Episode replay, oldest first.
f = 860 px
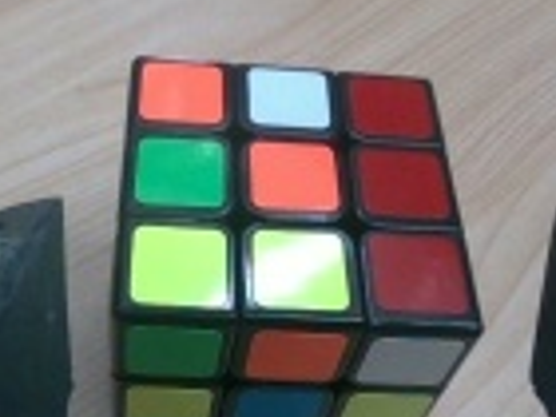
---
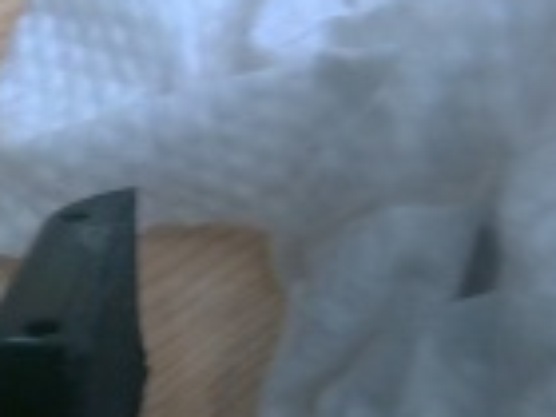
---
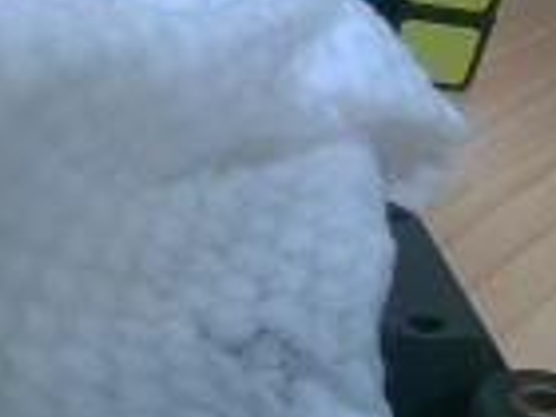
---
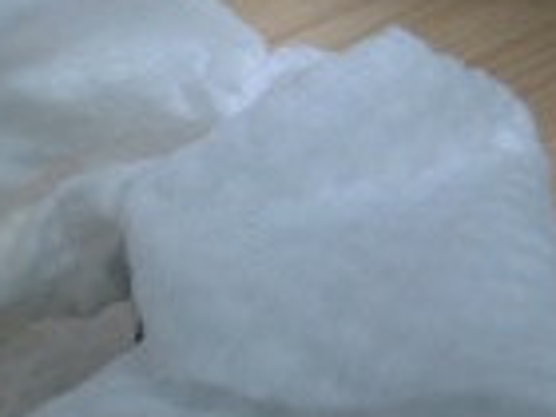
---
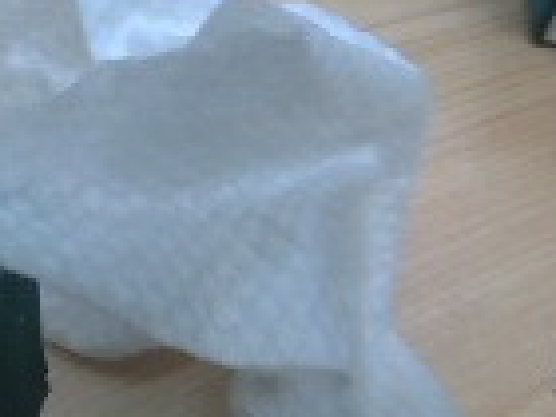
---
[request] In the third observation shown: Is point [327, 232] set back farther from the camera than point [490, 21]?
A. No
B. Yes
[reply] A. No
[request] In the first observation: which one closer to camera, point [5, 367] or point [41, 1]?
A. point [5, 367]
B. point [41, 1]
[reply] A. point [5, 367]
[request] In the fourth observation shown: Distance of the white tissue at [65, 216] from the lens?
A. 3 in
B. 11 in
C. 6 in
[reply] A. 3 in
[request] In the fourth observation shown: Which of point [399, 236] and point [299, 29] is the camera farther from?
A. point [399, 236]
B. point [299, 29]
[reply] B. point [299, 29]
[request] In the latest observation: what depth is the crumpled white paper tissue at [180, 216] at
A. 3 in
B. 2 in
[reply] A. 3 in
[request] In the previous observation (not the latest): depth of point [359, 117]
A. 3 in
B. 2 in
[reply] A. 3 in
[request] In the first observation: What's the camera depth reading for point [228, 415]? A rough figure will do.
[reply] 6 in
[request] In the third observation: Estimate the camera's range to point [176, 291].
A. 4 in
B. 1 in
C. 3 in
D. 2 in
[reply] C. 3 in
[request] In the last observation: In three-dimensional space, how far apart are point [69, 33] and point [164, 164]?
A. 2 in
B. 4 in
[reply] A. 2 in
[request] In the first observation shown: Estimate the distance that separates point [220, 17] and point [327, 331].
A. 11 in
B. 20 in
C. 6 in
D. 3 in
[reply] C. 6 in
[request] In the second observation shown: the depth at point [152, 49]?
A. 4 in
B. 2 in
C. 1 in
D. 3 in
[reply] A. 4 in
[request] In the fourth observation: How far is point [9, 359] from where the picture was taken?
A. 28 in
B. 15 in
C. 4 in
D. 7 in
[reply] C. 4 in
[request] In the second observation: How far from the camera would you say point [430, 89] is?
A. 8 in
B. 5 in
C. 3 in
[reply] C. 3 in
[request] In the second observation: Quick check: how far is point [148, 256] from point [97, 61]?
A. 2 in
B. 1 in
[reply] B. 1 in
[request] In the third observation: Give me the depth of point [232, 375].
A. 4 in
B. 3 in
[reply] B. 3 in
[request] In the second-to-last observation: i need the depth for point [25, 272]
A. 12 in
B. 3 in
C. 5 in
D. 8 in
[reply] B. 3 in
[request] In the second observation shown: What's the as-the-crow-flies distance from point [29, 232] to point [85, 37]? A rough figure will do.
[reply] 1 in
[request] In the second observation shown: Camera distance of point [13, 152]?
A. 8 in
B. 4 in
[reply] B. 4 in
